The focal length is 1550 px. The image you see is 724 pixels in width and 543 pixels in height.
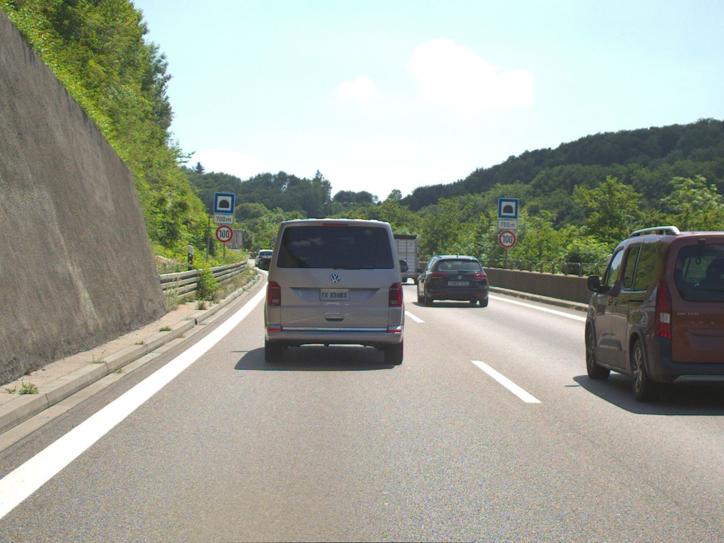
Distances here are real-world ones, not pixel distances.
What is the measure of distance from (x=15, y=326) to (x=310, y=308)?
14.6 ft

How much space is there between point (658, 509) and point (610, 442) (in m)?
3.34

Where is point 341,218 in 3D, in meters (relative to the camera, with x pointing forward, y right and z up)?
(19.78, -0.26, 0.67)

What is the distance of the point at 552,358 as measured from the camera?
22591 millimetres

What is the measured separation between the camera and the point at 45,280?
18645 mm

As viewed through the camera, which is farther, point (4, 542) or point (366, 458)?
point (366, 458)

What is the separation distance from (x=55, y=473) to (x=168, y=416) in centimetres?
360

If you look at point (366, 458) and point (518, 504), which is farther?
point (366, 458)

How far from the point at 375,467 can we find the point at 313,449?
44.5 inches

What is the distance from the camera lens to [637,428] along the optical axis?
13.7 m

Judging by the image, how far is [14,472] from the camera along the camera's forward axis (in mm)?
10416

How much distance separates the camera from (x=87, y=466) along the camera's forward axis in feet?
35.3

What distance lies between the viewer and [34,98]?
68.5 ft

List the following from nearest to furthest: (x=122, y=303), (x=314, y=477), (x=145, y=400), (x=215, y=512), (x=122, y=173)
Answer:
(x=215, y=512) < (x=314, y=477) < (x=145, y=400) < (x=122, y=303) < (x=122, y=173)

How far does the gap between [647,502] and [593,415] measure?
511 centimetres

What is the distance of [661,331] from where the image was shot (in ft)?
50.0

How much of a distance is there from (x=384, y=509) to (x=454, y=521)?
1.58ft

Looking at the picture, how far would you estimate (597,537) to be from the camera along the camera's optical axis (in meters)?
8.44

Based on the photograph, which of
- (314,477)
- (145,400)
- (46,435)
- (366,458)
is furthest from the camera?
(145,400)

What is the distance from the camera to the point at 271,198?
63071 millimetres

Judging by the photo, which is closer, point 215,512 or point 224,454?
point 215,512

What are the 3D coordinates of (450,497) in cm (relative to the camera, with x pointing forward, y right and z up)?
(956, 54, -139)

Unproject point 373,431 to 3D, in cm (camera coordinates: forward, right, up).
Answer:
(1307, 9, -133)
